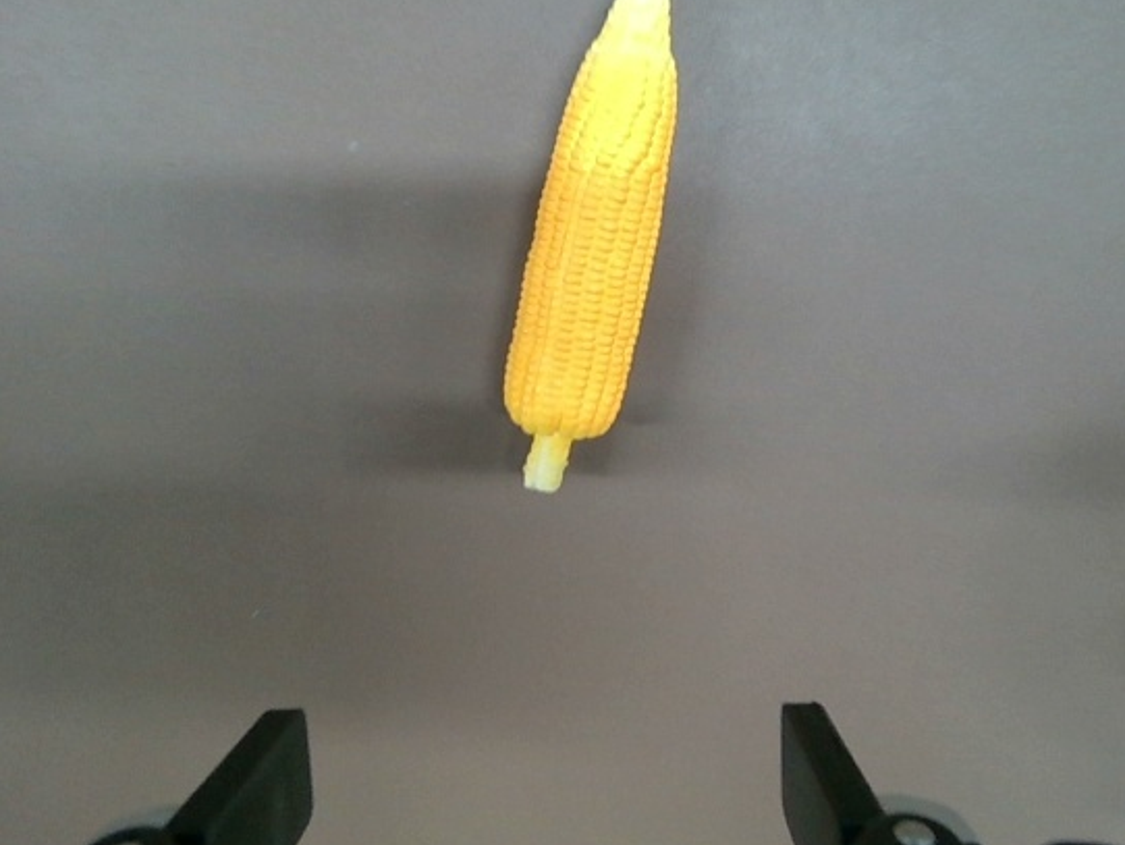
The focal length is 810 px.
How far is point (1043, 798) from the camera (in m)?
0.422
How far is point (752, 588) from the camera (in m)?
0.389
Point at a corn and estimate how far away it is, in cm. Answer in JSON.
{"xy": [602, 200], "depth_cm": 29.3}
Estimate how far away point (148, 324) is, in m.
0.361
